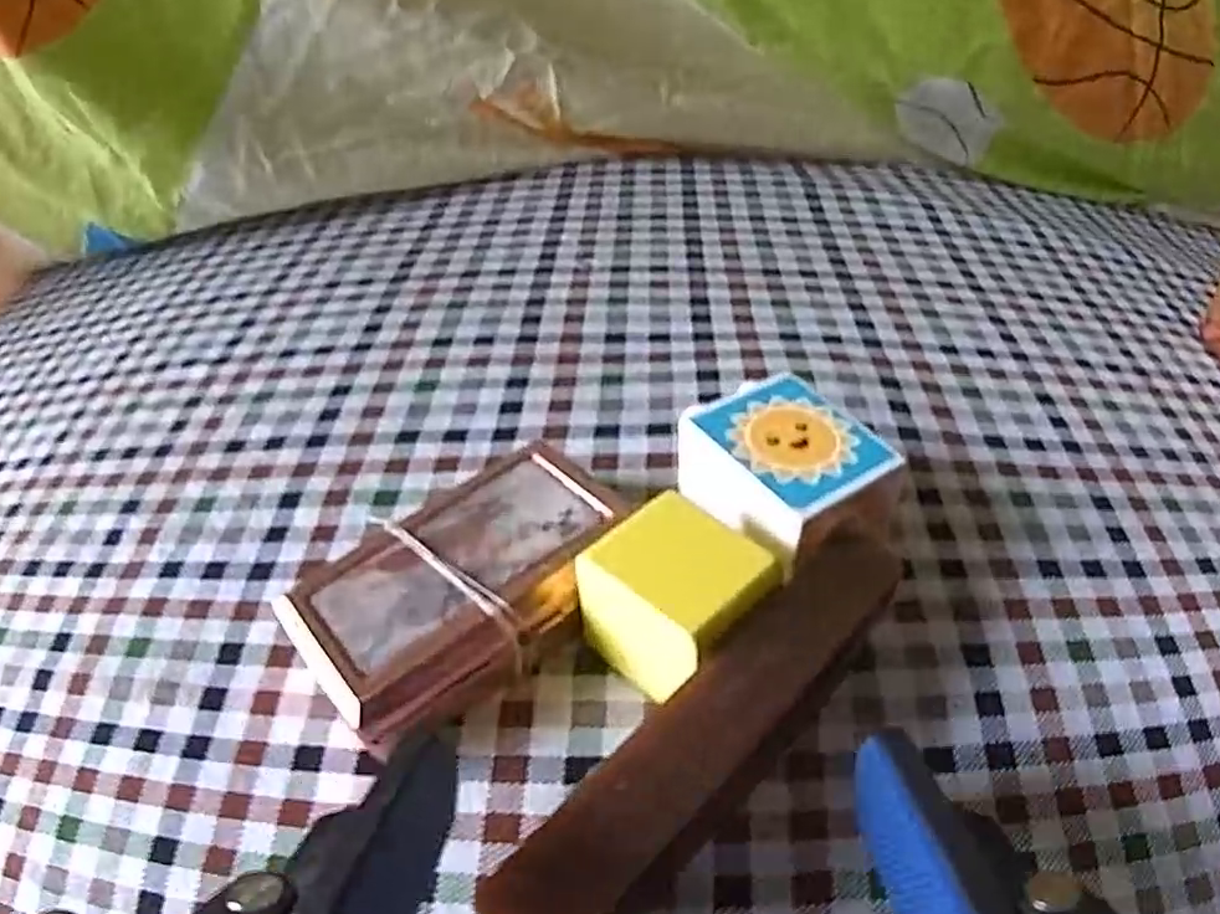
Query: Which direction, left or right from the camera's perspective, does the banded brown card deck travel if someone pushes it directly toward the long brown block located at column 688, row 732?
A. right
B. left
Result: A.
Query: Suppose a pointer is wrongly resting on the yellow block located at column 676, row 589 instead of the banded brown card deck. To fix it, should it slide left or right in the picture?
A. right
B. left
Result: B.
